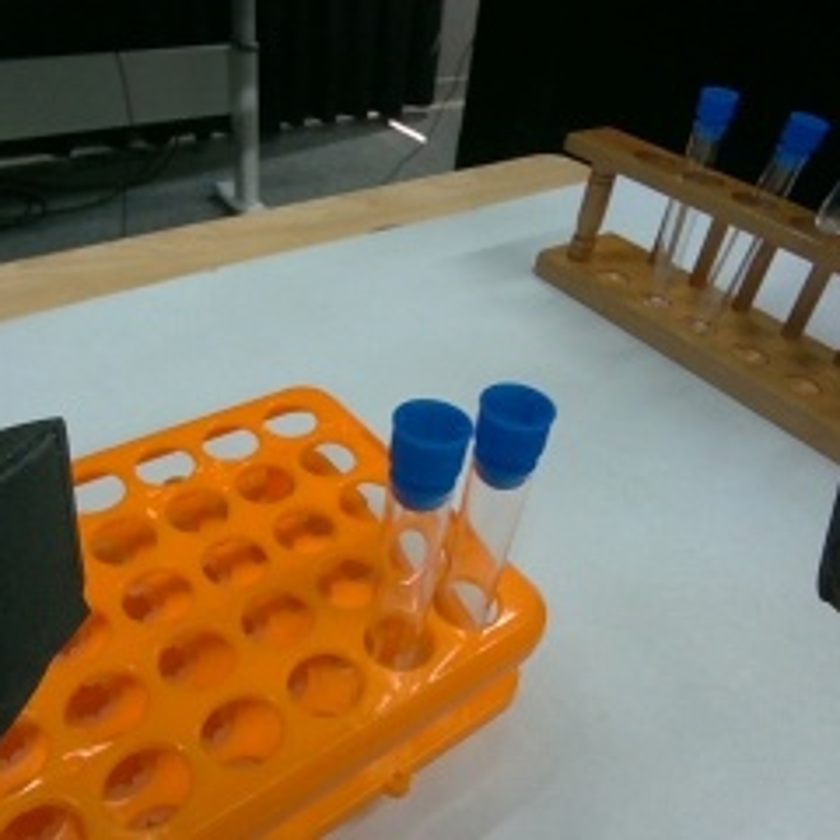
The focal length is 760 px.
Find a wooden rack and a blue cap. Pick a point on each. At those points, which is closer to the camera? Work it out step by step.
Wooden rack: pixel (792, 376), depth ≈ 37.3 cm
Blue cap: pixel (432, 425), depth ≈ 15.2 cm
Comparison: 15.2 < 37.3
Closer: blue cap
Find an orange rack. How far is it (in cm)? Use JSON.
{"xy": [215, 726], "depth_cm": 17.5}
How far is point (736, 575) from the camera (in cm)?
28.5
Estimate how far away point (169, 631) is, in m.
0.188
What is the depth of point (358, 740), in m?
0.173
